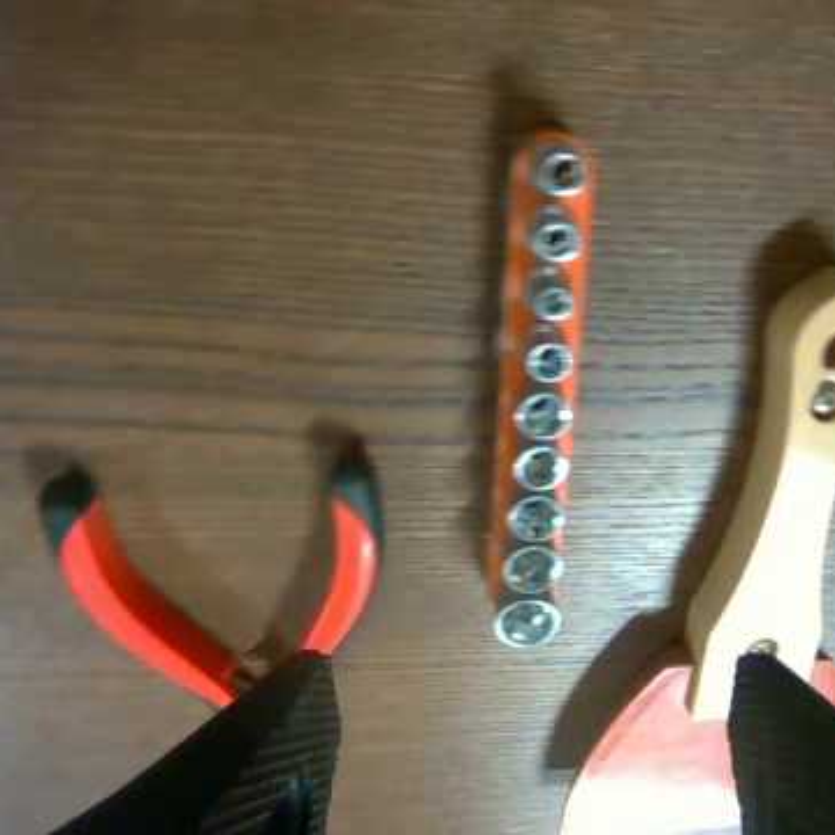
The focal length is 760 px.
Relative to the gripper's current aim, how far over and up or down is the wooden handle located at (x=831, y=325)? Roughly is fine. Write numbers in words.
three inches to the right, then one inch up

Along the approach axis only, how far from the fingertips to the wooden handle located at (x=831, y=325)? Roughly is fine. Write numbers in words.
four inches

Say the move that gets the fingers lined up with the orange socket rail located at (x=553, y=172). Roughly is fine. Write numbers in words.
zero inches to the right, then two inches up

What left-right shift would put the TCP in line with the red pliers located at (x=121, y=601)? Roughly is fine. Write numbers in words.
four inches to the left

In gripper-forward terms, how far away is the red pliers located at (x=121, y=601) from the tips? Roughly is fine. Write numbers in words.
three inches

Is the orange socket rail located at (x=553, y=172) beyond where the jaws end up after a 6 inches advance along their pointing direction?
no

